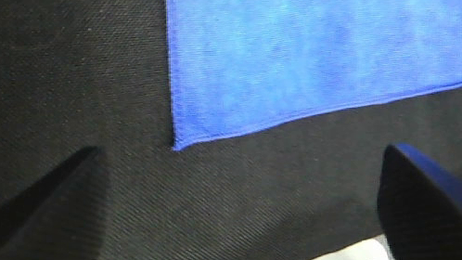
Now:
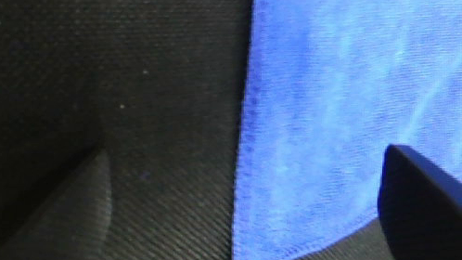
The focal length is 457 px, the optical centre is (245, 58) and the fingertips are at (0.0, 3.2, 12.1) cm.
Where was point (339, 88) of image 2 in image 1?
[237, 27]
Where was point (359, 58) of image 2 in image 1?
[250, 8]
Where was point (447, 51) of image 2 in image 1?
[326, 5]
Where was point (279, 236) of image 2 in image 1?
[207, 122]
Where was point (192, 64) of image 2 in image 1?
[130, 8]
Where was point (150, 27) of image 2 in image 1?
out of view
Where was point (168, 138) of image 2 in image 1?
[120, 51]
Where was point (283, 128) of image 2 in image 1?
[199, 50]
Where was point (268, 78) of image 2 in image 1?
[182, 17]
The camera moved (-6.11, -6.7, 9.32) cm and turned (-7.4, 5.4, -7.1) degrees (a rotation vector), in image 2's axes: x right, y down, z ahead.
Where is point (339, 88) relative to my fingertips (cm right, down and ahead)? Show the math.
Same point in image 1: (237, 27)
Lens distortion: small
With the camera's turn undone = (237, 27) rotated by (7.4, -5.4, 7.1) degrees = (201, -37)
Disparity in x = 201 − 339 = -138 px
Pixels from centre = 201 − 245 = -44 px
Depth = (focal length × move right − pixels from centre × move ahead) / disparity = (457 × (-6.11) − (-44) × 9.32) / (-138) = (-2792.27 − (-410.08)) / (-138) = -2382.19 / (-138) = 17.3 cm
Right of the camera = (x − centre x) × depth / focal length = (339 − 245) × 17.3 / 457 = 3.6 cm
Down from the camera = (y − centre y) × depth / focal length = (88 − 58) × 17.3 / 457 = 1.1 cm
Offset = (right, down, depth) − fingertips = (3.6, 1.1, 17.3) − (0.0, 3.2, 12.1) = (3.6, -2.1, 5.2) cm
If I closed now, would that point be between the fingertips? no
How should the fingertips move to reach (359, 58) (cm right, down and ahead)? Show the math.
Same point in image 1: (250, 8)
Lens distortion: small
With the camera's turn undone = (250, 8) rotated by (7.4, -5.4, 7.1) degrees = (217, -55)
Disparity in x = 217 − 359 = -142 px
Pixels from centre = 217 − 245 = -28 px
Depth = (focal length × move right − pixels from centre × move ahead) / disparity = (457 × (-6.11) − (-28) × 9.32) / (-142) = (-2792.27 − (-260.96)) / (-142) = -2531.31 / (-142) = 17.8 cm
Right of the camera = (x − centre x) × depth / focal length = (359 − 245) × 17.8 / 457 = 4.4 cm
Down from the camera = (y − centre y) × depth / focal length = (58 − 58) × 17.8 / 457 = 0.0 cm
Offset = (right, down, depth) − fingertips = (4.4, 0.0, 17.8) − (0.0, 3.2, 12.1) = (4.4, -3.2, 5.7) cm
If I closed now, would that point be between the fingertips? no
